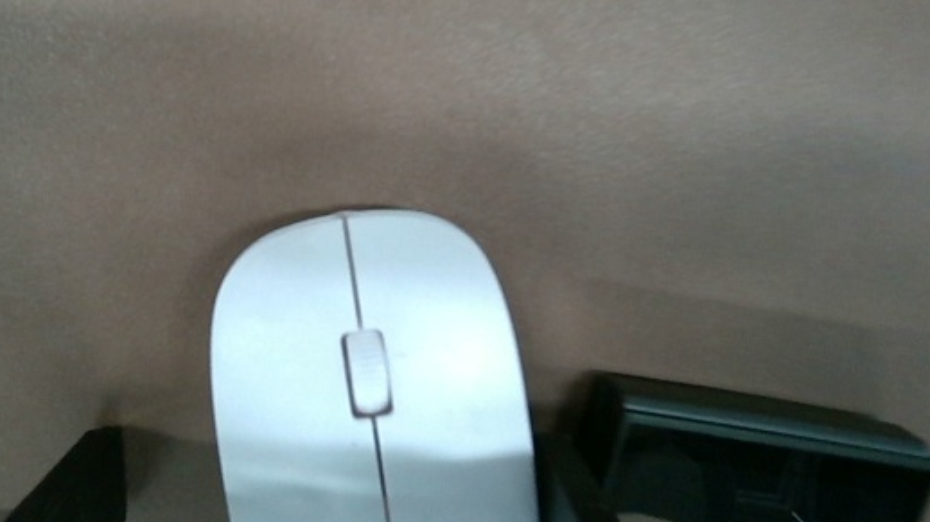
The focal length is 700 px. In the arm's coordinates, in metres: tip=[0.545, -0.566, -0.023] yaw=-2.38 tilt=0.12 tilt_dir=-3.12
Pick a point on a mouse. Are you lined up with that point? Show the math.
Mouse: pixel (367, 435)
Spot straight below the gripper: (328, 471)
Offset right in the image ~ 0.006 m
Offset up in the image ~ 0.028 m
Image right, in the arm's axes = (cos(yaw), sin(yaw)) = (cos(-2.38), sin(-2.38)) = (-0.724, -0.690)
Image up, in the arm's axes = (-sin(yaw), cos(yaw)) = (0.690, -0.724)
Move = offset right * image right + offset up * image up = 0.006 * (-0.724, -0.690) + 0.028 * (0.690, -0.724) = (0.015, -0.024) m
New position = tip + move = (0.545, -0.566) + (0.015, -0.024) = (0.560, -0.590) m
Distance to move = sqrt(0.015**2 + (-0.024)**2) = 0.028 m
Lined up (within 0.02 m)? 0.028 >= 0.02, so no
